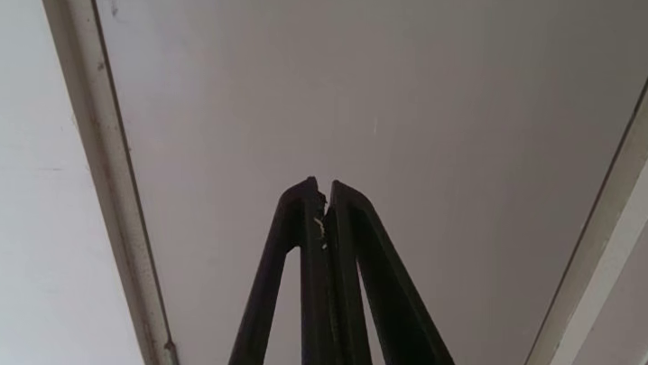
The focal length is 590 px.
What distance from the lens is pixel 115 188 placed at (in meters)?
0.643

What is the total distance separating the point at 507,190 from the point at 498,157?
0.046m

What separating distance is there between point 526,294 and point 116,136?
521 millimetres

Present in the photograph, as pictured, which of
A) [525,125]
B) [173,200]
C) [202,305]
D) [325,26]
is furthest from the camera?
[202,305]

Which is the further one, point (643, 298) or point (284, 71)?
point (643, 298)

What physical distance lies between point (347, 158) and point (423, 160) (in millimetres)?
79

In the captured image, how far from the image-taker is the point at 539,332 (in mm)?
789

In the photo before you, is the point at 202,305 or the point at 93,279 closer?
the point at 93,279

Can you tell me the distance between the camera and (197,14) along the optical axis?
0.528 m

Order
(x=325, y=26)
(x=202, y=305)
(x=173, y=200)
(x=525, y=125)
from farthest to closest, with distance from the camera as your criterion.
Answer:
(x=202, y=305), (x=173, y=200), (x=525, y=125), (x=325, y=26)

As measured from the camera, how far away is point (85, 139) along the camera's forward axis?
0.575 metres

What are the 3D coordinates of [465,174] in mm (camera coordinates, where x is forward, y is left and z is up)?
(633, -146, 7)

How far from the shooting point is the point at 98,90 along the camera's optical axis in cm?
57.2

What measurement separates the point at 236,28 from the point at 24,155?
0.259 m

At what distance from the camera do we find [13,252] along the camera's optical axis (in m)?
0.666

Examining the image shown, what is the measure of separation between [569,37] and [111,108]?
434 millimetres

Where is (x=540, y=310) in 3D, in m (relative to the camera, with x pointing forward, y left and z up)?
(0.761, -0.272, -0.163)

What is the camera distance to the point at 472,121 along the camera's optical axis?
1.949 feet

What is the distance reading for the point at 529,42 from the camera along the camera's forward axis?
21.51 inches

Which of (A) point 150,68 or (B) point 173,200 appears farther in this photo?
(B) point 173,200

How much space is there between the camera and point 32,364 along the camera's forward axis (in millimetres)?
803

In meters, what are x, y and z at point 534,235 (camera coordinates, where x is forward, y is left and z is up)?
(0.684, -0.236, -0.061)

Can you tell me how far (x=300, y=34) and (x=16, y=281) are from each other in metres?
0.470
